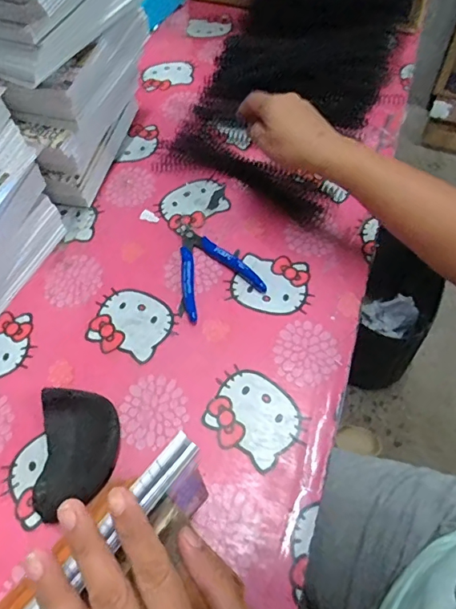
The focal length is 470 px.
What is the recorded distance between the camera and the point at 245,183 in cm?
57.1

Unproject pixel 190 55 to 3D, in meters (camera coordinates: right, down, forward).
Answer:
(-0.061, -0.404, 0.729)

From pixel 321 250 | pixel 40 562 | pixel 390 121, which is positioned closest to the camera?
pixel 40 562

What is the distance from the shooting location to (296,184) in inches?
21.68

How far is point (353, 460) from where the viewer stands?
545mm

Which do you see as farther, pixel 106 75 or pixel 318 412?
pixel 106 75

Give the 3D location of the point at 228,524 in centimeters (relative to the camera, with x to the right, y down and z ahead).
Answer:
(-0.1, 17.3, 38.7)

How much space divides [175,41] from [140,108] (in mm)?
195

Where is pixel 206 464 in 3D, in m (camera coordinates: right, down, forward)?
(-0.019, 0.135, 0.410)

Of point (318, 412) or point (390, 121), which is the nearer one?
point (318, 412)

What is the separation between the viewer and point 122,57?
1.723 ft

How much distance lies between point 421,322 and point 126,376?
3.626ft

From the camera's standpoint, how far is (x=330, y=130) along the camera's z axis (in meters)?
0.442

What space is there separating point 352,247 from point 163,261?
212 millimetres

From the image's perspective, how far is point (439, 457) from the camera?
1.326 metres

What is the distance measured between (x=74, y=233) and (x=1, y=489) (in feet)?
0.909

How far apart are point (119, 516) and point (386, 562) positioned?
1.122 feet

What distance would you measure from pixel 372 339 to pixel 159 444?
0.769 metres

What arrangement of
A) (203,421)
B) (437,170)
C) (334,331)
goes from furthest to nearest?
(437,170)
(334,331)
(203,421)

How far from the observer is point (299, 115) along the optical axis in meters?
0.448

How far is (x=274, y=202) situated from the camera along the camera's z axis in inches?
21.96

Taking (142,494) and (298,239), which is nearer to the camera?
(142,494)

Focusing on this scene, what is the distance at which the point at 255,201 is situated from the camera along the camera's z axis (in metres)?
0.561
